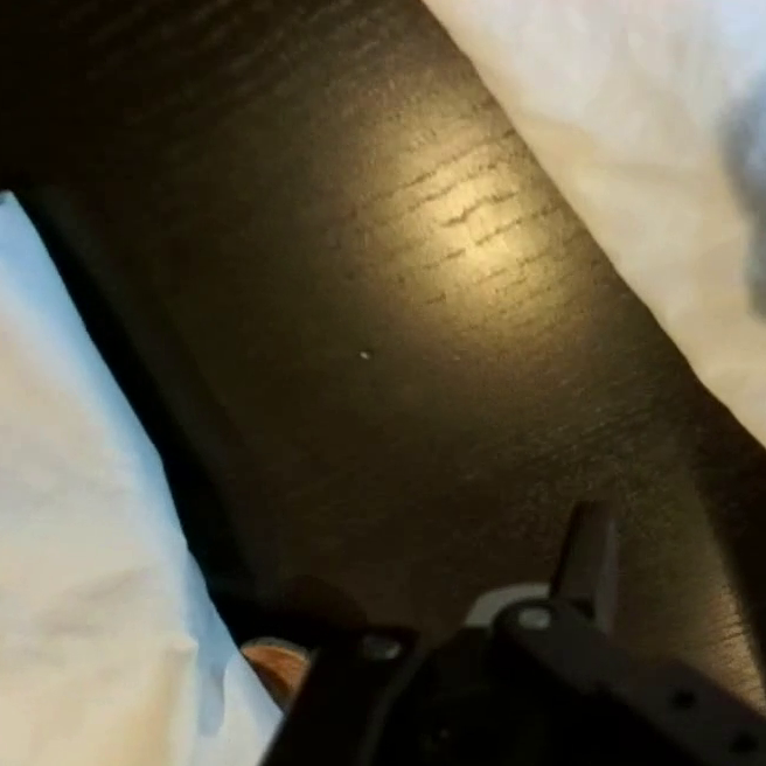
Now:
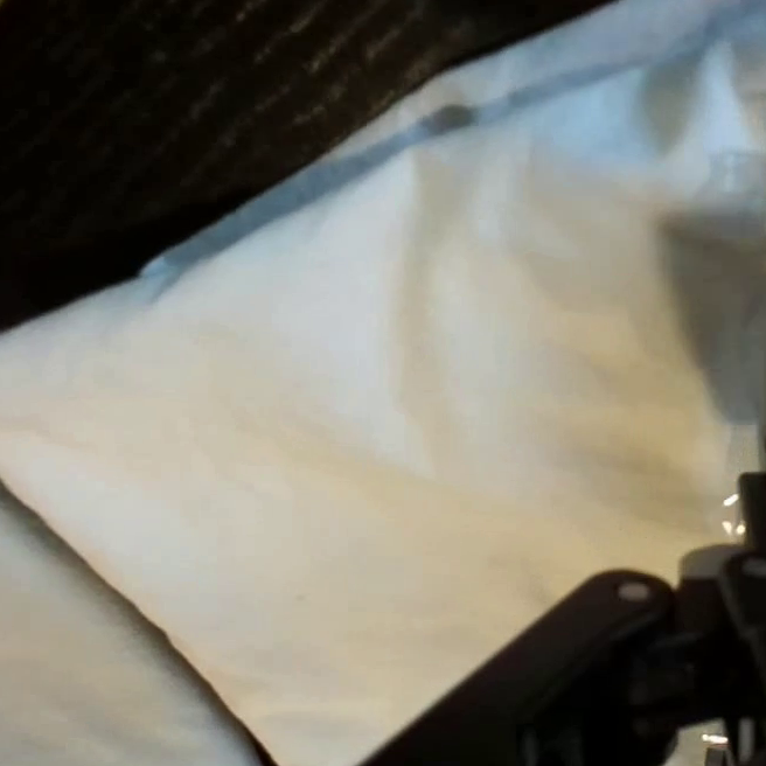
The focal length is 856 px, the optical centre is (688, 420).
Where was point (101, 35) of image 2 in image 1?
out of view
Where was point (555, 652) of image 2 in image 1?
on the gripper
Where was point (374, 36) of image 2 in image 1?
out of view
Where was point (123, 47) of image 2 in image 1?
out of view
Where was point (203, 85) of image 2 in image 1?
out of view
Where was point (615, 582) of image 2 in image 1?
on the gripper
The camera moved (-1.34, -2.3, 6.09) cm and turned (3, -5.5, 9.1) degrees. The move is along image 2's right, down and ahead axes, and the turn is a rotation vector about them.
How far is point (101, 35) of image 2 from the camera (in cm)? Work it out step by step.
In image 1: out of view, so can't triangulate
Depth by eye: about 15.7 cm
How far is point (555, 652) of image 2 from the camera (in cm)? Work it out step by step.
In image 1: it moves with the camera, so can't triangulate
Depth by eye: about 10.5 cm
